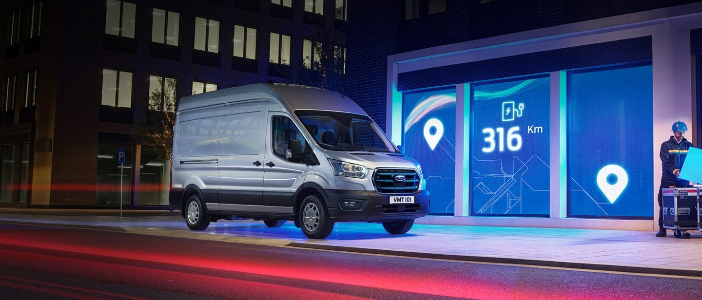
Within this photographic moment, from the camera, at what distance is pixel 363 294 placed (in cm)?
657

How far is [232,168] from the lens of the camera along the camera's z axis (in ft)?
46.9

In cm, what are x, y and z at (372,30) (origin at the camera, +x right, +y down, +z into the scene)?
(66, -365, 2147)

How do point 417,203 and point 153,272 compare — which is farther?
point 417,203

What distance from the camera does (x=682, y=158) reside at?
1291cm

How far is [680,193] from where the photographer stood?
12.7 metres

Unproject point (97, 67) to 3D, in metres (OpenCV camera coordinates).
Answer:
(-12.92, -4.19, 35.91)

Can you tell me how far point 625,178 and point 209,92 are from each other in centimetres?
962

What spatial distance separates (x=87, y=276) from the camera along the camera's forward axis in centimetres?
766

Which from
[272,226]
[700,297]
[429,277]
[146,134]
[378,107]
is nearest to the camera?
[700,297]

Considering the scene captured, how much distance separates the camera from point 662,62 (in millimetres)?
15391

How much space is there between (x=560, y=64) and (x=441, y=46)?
3.56 metres

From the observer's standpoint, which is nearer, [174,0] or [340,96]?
[340,96]

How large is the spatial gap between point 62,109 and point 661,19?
28.5 metres

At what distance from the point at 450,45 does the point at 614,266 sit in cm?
1157

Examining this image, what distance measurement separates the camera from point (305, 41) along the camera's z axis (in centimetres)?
4419

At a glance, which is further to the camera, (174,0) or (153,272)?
(174,0)

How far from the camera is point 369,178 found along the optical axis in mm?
12383

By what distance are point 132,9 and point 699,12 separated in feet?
97.7

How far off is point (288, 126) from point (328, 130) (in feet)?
2.49

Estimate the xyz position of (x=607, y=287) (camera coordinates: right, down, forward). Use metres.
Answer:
(2.58, 1.38, 7.08)

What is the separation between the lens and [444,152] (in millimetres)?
19531

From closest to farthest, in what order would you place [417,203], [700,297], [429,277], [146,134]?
[700,297] < [429,277] < [417,203] < [146,134]
